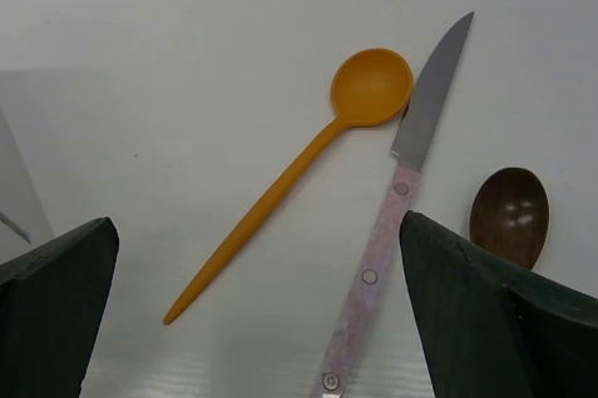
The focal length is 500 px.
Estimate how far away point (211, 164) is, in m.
0.25
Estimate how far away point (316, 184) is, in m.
0.24
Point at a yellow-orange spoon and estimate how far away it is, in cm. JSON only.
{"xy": [291, 179], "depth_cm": 24.0}
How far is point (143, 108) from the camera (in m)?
0.28
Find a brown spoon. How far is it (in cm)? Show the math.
Pixel: (509, 214)
Opposite edges: (476, 198), (546, 227)
Size in the image = √((546 − 476)² + (227 − 198)²) = 76 px
Actual size ≈ 3.0 cm
Distance from the camera = focal length × actual size / size in the image = 500 × 3.0 / 76 = 19.7 cm
